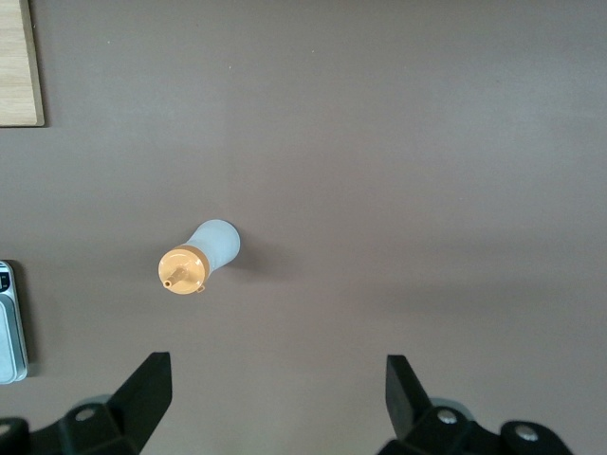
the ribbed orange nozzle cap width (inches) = 2.2
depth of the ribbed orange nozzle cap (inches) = 16.0
